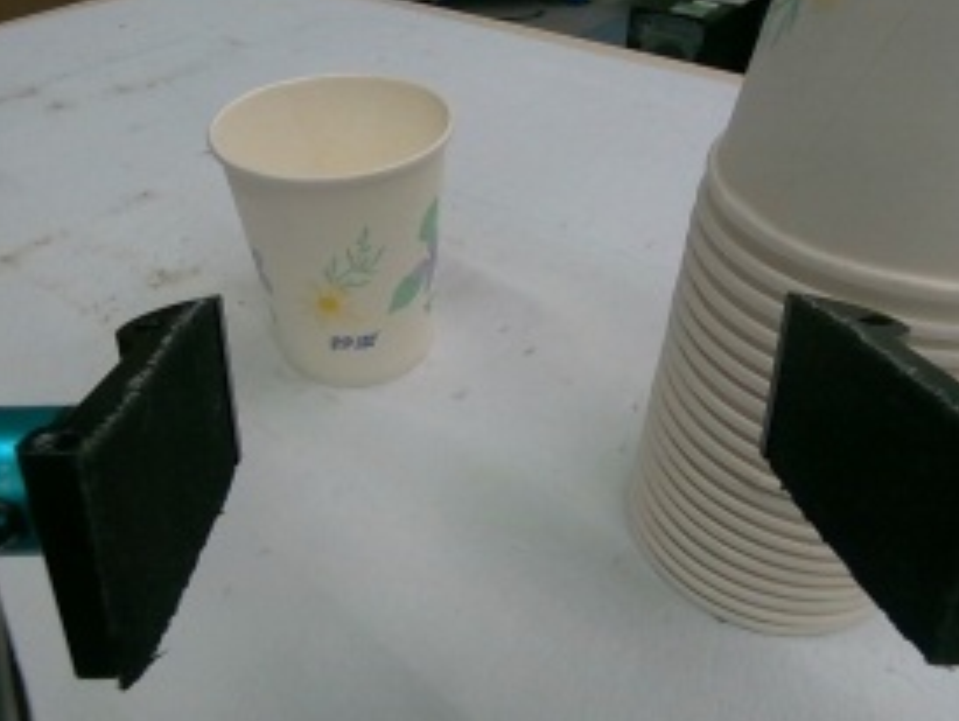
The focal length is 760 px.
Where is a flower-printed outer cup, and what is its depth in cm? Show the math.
Pixel: (330, 141)
Opposite edges: (330, 78), (330, 383)
Size in pixels = 383 − 78 = 305 px
Physical size ≈ 9.8 cm
Distance = focal length × physical size ÷ size in pixels = 760 × 9.8 ÷ 305 = 24.4 cm
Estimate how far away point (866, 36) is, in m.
0.11
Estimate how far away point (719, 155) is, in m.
0.15
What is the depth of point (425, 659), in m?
0.18
